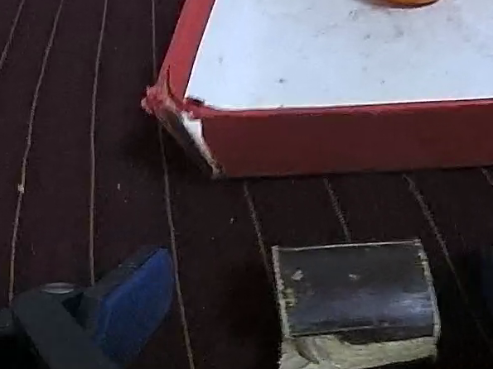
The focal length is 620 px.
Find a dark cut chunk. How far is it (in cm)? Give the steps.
Location: (357, 304)
Endpoints: (279, 317), (438, 309)
Size in the image = √((438 - 279)² + (317 - 309)²) = 159 px
True size ≈ 3.1 cm
Distance = focal length · true size / size in the image = 620 · 3.1 / 159 = 12.1 cm
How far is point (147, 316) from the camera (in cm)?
11.6
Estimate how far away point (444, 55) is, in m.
0.24
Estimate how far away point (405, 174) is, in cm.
18.7
